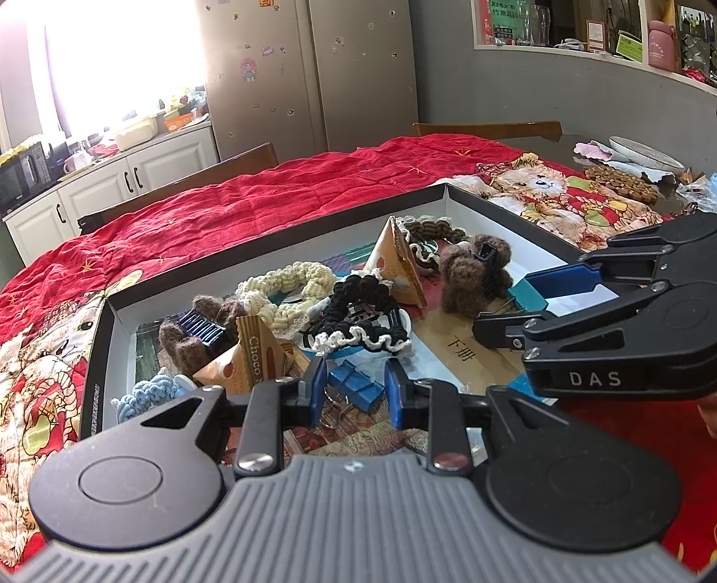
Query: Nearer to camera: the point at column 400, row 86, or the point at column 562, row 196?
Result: The point at column 562, row 196
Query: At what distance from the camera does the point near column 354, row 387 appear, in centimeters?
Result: About 15.6 centimetres
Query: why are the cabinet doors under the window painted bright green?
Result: they aren't green, they're white
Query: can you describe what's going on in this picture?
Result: black gripper jaws are reaching over a shallow box full of small items like braided and fuzzy bands, blue clip-like pieces and tan pyramid-shaped packets. another black gripper labelled das comes in from the right. behind the table there's a bright window, white cabinets and a big metallic fridge-like unit.
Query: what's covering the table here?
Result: it's covered with a mostly red, festive tablecloth that has cartoon bears printed on it.
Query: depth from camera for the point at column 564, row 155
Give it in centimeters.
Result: About 54.6 centimetres
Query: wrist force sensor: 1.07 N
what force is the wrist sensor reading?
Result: 1.07 N
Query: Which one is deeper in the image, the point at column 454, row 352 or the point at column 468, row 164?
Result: The point at column 468, row 164
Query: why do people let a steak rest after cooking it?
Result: resting helps the meat hold onto its juices when you cut it.
